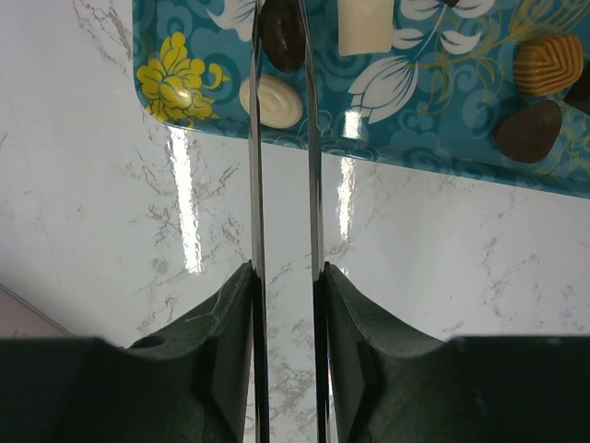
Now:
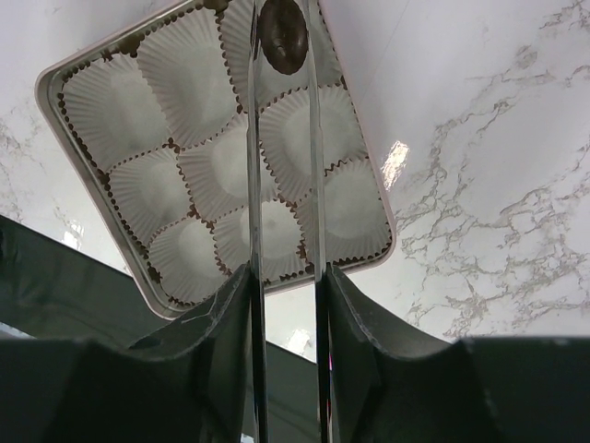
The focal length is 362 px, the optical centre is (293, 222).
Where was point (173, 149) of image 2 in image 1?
out of view
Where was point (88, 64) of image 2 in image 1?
out of view
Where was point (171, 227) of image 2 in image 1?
out of view
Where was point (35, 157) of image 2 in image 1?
out of view
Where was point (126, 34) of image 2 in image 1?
out of view
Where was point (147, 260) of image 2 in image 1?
out of view
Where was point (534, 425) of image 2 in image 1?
on the gripper
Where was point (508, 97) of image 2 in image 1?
[169, 293]
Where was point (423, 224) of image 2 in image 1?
hidden
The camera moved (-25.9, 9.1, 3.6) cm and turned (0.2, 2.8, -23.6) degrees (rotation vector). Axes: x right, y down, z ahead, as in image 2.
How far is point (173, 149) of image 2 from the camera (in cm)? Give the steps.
In image 1: out of view, so can't triangulate
Depth by eye ≈ 24.6 cm
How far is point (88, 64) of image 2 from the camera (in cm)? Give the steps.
In image 1: out of view, so can't triangulate
Depth by eye ≈ 22.6 cm
